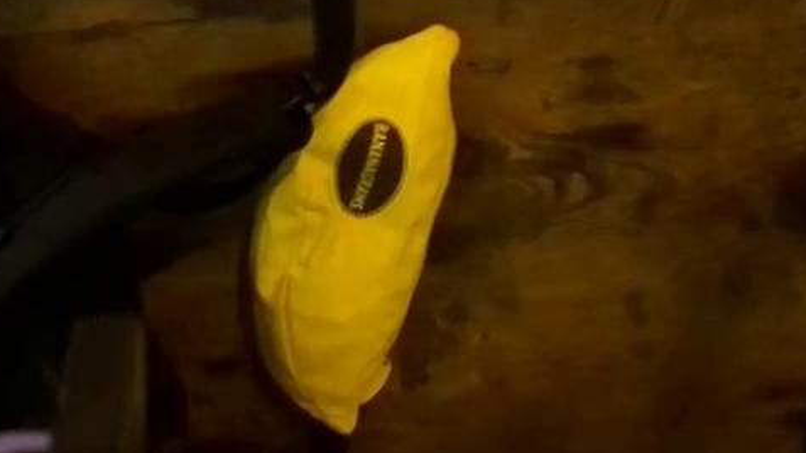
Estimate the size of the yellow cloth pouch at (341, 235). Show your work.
Physical span ≈ 18.3 cm
Edges: (293, 397), (400, 41)
Span in the image = √((400 − 293)² + (397 − 41)²) = 372 px
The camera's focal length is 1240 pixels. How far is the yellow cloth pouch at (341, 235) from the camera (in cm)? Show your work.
Distance from the camera = focal length × physical span ÷ span in the image = 1240 × 18.3 ÷ 372 = 61.0 cm
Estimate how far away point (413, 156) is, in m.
0.582
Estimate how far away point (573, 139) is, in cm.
62.1
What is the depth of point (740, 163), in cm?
62.7
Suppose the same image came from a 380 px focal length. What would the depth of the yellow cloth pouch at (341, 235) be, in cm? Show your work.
Distance from the camera = focal length × physical span ÷ span in the image = 380 × 18.3 ÷ 372 = 18.7 cm
